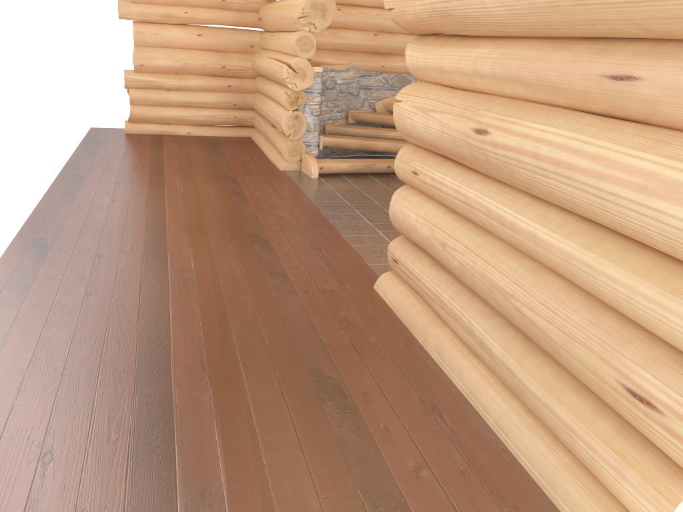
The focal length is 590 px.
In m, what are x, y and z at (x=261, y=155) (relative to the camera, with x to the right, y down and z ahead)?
(-1.34, -1.69, 9.92)

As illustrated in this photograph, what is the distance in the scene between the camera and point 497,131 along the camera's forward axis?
3.09 meters

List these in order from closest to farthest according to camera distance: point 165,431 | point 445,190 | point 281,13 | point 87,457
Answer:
point 87,457 < point 165,431 < point 445,190 < point 281,13

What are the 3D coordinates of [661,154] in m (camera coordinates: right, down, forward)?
(1.16, -0.37, 2.14)

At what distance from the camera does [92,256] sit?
505cm

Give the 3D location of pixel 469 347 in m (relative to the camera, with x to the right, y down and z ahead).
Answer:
(0.77, 0.54, 3.54)

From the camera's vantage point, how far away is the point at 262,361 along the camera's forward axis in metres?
3.61

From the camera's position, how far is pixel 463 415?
3.22m

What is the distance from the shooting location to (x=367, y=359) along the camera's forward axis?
3719mm

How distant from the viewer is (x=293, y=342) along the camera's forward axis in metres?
3.86

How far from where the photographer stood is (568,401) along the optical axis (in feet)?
8.79

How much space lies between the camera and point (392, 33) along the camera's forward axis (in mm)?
9865

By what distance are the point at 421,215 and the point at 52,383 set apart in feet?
8.19

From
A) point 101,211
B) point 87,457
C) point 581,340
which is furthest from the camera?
point 101,211

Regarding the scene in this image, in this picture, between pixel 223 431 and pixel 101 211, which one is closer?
pixel 223 431

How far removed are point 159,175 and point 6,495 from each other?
19.8 ft

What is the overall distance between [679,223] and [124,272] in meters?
4.01

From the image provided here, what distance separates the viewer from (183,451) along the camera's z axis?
9.15 feet

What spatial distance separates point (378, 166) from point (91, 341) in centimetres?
590

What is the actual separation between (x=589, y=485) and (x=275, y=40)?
866 cm

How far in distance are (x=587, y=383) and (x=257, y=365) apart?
1.87 m

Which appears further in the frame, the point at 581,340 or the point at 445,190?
the point at 445,190

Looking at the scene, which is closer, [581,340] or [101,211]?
[581,340]
